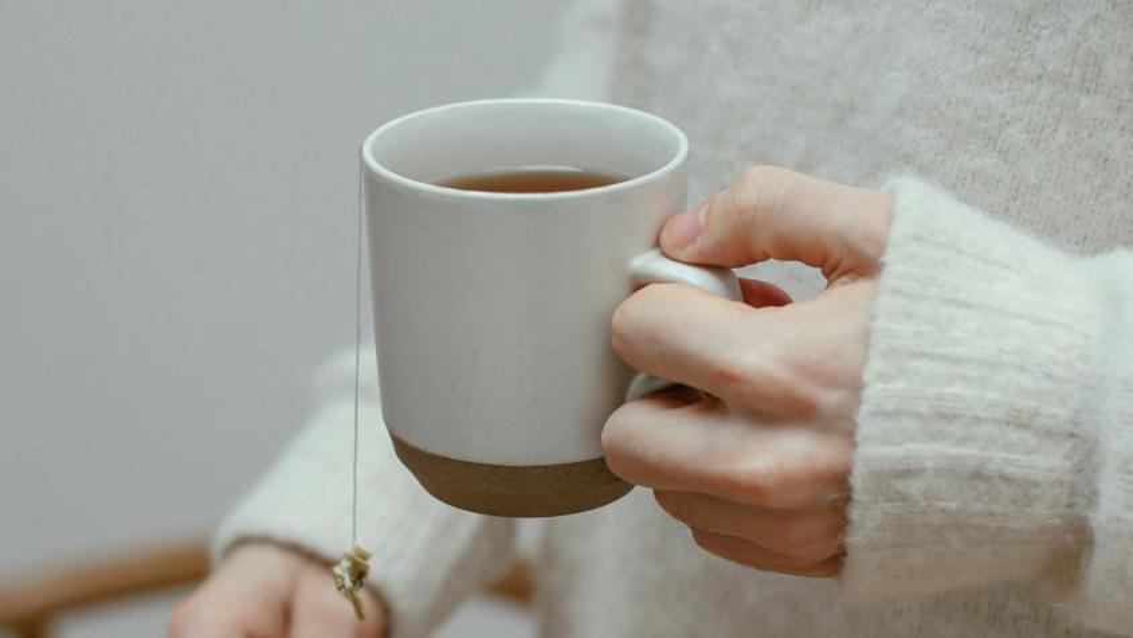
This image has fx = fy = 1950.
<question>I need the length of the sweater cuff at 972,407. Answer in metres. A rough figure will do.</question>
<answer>Somewhere around 0.09 metres.</answer>
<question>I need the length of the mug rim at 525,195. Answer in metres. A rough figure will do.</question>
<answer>Somewhere around 0.09 metres.</answer>
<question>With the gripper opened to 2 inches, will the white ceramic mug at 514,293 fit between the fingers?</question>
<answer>nope</answer>
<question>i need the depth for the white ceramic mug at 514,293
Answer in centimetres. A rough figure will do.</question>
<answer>Its depth is about 50 centimetres.</answer>
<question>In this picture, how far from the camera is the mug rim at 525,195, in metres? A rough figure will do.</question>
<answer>Roughly 0.48 metres.</answer>
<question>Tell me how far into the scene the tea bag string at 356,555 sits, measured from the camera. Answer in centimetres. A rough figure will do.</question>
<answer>59 centimetres, roughly.</answer>
